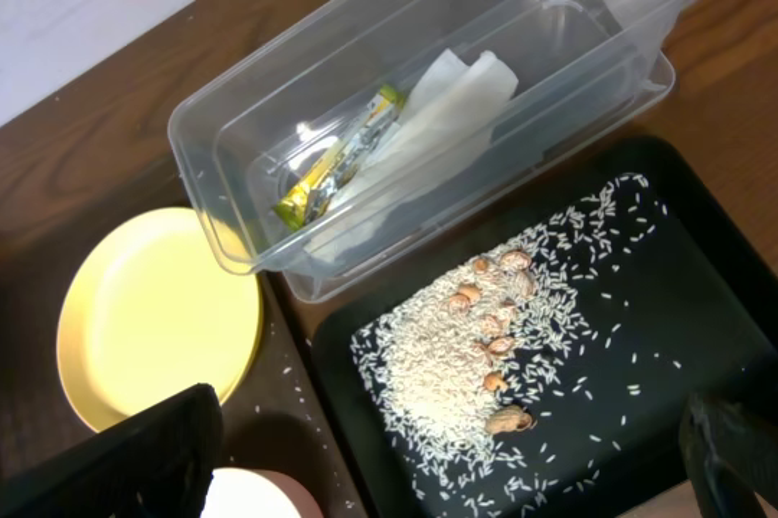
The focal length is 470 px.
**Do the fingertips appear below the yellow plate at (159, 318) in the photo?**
Yes.

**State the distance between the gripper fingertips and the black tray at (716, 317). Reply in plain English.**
Distance from the fingertips to the black tray at (716, 317): 10.5 in.

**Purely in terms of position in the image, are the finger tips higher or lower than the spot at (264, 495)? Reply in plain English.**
The finger tips are higher in the image.

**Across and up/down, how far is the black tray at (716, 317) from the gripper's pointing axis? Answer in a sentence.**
Aligning the claw with the black tray at (716, 317) in the gripper's own frame takes 6.8 in right and 3.4 in down.

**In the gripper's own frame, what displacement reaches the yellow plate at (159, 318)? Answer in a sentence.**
Move the gripper 9.4 in left, 5.3 in down and 10.0 in forward.

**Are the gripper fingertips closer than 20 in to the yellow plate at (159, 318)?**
yes

